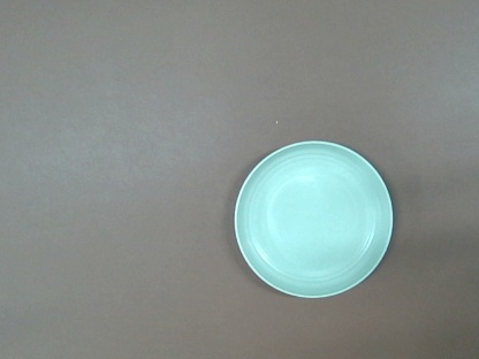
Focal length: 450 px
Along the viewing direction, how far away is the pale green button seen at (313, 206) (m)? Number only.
0.543
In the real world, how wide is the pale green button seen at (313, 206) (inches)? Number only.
7.3
